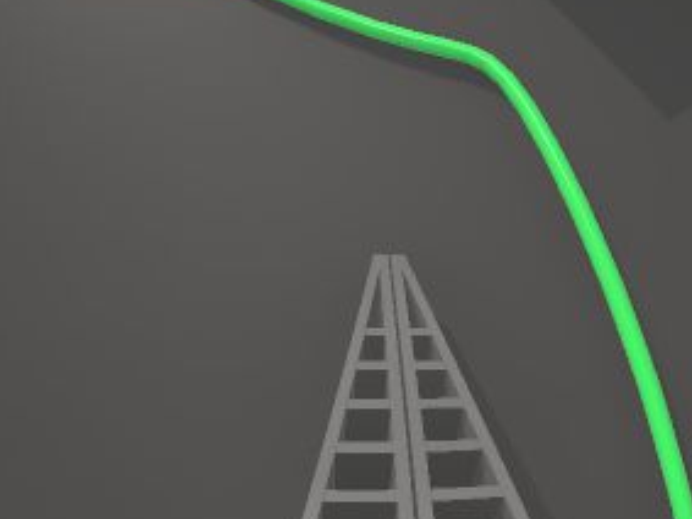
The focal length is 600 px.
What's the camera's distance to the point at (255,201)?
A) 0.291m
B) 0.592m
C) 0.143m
C
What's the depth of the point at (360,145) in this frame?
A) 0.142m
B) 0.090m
A
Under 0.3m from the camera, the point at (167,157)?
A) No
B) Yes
B
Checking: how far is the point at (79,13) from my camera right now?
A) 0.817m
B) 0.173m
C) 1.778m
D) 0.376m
B
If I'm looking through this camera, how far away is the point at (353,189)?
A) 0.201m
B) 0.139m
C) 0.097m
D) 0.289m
B
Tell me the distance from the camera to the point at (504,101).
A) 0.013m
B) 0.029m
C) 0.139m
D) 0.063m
C
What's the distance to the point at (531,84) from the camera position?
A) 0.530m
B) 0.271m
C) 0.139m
C
